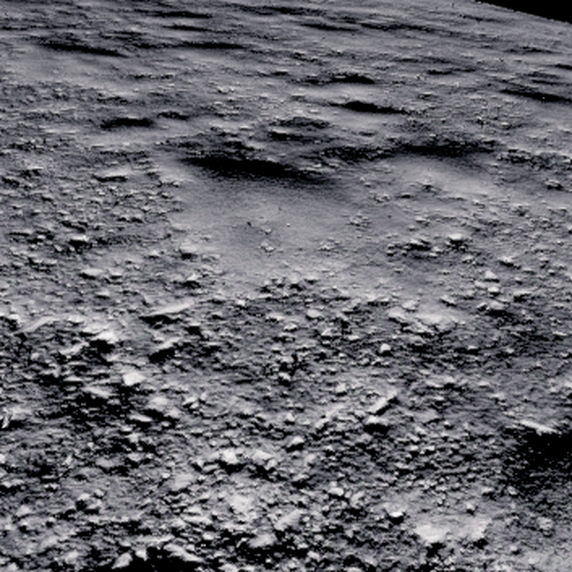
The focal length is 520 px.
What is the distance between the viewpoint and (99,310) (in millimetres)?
2562

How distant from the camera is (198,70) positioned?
236 inches

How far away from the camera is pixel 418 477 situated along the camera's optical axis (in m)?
1.85

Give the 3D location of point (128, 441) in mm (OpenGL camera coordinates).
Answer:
(-553, -551, -1981)

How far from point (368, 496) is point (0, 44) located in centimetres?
708

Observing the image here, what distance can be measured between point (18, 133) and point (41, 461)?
3253mm

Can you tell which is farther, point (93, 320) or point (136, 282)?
point (136, 282)

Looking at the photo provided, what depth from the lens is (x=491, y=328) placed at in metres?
2.48

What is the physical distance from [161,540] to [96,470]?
1.18 ft

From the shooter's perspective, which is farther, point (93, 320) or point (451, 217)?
point (451, 217)

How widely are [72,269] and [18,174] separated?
4.35 ft

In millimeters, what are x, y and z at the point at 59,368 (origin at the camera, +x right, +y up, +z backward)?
(-916, -328, -2263)

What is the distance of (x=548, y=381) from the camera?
2.21 metres

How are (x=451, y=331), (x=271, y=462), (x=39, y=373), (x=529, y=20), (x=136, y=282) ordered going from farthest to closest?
(x=529, y=20) > (x=136, y=282) > (x=451, y=331) > (x=39, y=373) > (x=271, y=462)

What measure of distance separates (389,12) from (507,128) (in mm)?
6603

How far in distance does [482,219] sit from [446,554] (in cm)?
231

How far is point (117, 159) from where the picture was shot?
3952 mm

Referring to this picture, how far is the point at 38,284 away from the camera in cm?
272

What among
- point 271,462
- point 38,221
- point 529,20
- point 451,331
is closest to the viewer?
point 271,462

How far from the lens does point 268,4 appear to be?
10.0m

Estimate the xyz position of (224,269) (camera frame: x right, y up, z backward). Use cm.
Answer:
(-32, 10, -284)

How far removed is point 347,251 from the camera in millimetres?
3008

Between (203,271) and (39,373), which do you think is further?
(203,271)
